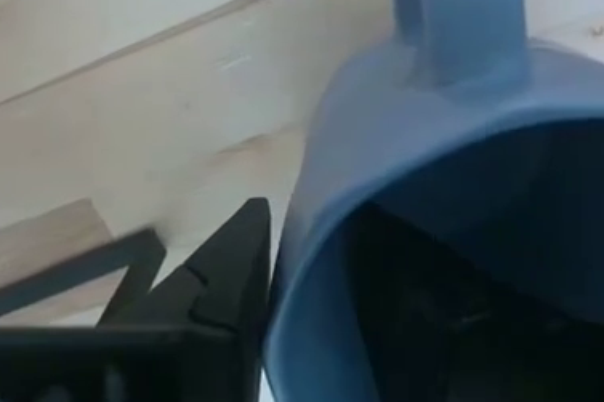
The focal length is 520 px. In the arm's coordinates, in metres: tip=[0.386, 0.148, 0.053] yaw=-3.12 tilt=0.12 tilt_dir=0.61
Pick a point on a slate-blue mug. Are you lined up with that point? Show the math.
Slate-blue mug: pixel (495, 220)
Spot straight below the gripper: (309, 106)
Gap right in the picture ≈ 0.054 m
Gap up in the picture ≈ -0.022 m
Picture right, in the arm's axes = (cos(yaw), sin(yaw)) = (cos(-3.12), sin(-3.12)) = (-1.000, -0.022)
Picture up, in the arm's axes = (-sin(yaw), cos(yaw)) = (0.022, -1.000)
Move = gap right * picture right + gap up * picture up = 0.054 * (-1.000, -0.022) + (-0.022) * (0.022, -1.000) = (-0.054, 0.021) m
New position = tip + move = (0.386, 0.148) + (-0.054, 0.021) = (0.332, 0.169) m
Length of the move = sqrt((-0.054)^2 + 0.021^2) = 0.058 m
Lined up (within 0.02 m)? 0.058 >= 0.02, so no
